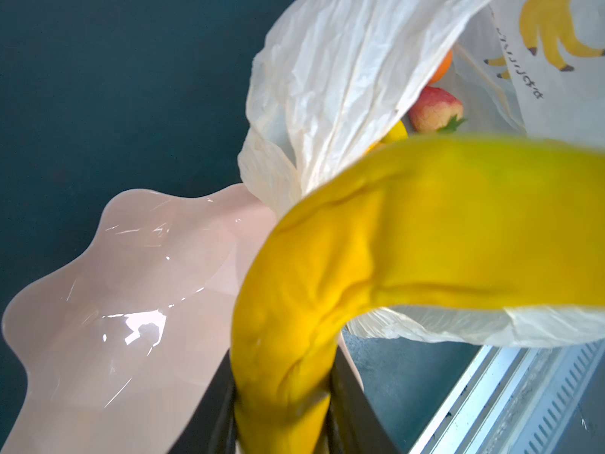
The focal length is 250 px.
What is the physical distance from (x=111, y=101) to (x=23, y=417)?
0.252 metres

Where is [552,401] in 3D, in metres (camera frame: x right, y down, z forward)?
(0.292, 0.192, 0.329)

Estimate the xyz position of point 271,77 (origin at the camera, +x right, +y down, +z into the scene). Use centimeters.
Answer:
(-1.6, -7.3, 13.0)

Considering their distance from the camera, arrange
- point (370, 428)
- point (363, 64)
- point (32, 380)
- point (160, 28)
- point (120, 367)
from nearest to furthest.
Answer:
point (370, 428) → point (363, 64) → point (32, 380) → point (120, 367) → point (160, 28)

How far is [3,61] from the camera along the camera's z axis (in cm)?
21.6

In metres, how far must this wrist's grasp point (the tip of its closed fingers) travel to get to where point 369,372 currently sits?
0.221

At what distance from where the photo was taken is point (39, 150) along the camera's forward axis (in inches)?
8.51

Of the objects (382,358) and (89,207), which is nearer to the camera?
(89,207)

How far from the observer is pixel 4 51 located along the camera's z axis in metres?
0.218

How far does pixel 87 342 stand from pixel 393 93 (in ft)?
0.841

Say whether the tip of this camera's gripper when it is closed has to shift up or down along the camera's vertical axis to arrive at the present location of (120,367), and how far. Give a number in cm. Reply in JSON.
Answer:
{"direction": "down", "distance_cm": 5.9}

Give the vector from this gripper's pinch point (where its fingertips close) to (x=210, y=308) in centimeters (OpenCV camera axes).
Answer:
(-7.7, 2.1, 13.7)

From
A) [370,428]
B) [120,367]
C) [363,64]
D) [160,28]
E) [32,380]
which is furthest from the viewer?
[160,28]

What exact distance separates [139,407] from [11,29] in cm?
35.7

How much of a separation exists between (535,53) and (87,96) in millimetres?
388

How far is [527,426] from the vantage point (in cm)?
31.7

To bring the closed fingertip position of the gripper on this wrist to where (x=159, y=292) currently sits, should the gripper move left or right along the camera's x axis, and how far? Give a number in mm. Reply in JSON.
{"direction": "left", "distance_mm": 119}

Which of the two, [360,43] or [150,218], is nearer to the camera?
[360,43]

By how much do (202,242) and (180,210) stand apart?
34mm

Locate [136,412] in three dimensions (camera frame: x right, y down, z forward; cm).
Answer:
(-13.4, 14.0, 19.6)

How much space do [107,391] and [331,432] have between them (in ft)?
0.679

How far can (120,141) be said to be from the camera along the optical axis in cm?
23.7

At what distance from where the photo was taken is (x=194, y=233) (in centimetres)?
21.4

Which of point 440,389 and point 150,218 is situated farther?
point 440,389

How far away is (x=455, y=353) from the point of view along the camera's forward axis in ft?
1.026

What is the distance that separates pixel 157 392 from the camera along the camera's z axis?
20.8 cm

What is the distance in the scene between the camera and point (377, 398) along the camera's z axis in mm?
276
